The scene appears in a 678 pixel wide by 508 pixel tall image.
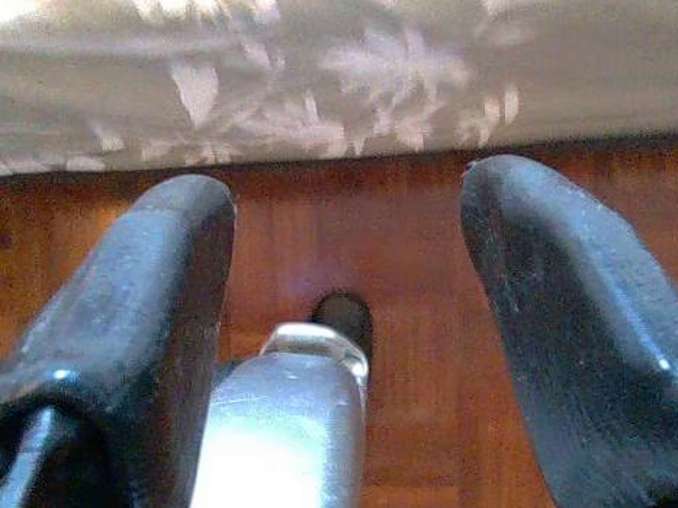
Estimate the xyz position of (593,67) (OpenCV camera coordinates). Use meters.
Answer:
(0.149, -0.109, 0.338)

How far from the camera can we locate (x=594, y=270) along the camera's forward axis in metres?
0.062

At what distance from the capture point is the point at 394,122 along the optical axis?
41.9 cm

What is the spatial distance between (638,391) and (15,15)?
12.42 inches

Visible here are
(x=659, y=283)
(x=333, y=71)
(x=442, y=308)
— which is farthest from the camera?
(x=442, y=308)

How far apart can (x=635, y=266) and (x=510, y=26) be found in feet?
0.877

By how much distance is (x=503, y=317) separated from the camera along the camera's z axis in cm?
8.6

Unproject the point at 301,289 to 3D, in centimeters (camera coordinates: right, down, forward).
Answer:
(-4.5, 4.2, 67.4)

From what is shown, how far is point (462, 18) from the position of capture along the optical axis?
289 mm

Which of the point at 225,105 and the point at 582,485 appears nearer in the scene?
the point at 582,485

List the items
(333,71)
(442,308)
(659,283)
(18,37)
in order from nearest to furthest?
(659,283) < (18,37) < (333,71) < (442,308)

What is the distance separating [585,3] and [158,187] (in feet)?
0.885

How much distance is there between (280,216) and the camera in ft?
2.202

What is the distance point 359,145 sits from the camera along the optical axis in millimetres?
458

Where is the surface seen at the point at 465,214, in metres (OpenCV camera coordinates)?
(0.022, -0.007, 0.102)

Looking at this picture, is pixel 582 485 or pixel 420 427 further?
pixel 420 427

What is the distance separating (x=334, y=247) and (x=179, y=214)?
1.957ft

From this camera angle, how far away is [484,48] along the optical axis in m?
0.319

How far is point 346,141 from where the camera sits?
17.56 inches

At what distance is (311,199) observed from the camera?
669mm

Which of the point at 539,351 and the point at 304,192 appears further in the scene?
the point at 304,192

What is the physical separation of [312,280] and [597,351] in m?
0.615

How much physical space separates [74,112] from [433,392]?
48.7cm
